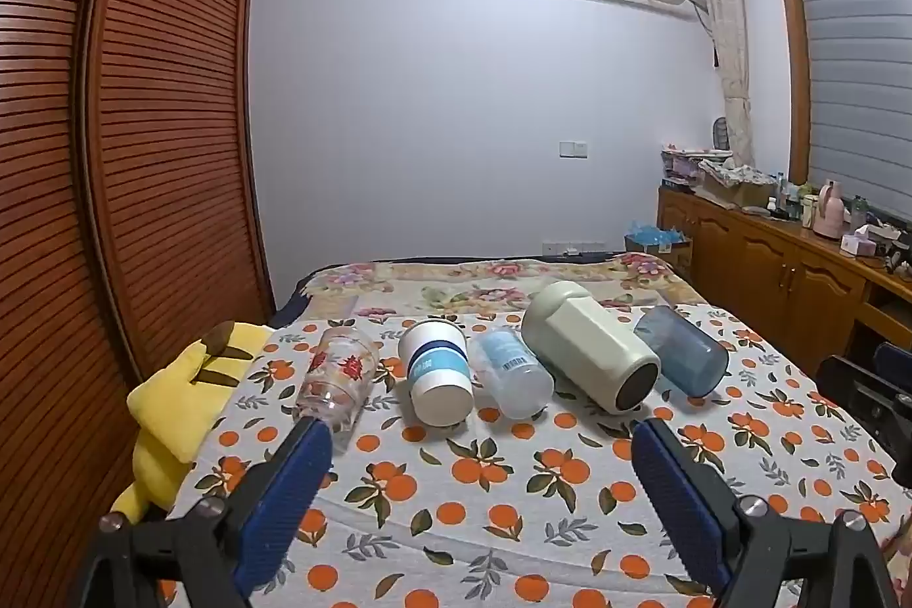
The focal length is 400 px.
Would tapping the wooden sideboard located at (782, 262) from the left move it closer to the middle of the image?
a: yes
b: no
b
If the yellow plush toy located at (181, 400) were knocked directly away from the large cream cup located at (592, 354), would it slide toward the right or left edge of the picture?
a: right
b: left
b
